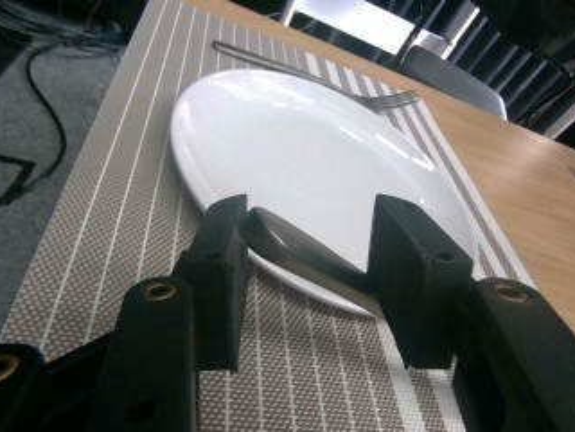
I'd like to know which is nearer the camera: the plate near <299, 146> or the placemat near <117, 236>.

placemat

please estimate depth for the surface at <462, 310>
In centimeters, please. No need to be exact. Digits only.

8

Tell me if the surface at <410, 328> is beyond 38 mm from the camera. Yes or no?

yes

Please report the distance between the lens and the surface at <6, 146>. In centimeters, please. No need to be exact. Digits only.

93

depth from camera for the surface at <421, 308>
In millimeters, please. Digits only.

78

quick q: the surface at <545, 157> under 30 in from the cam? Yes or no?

yes

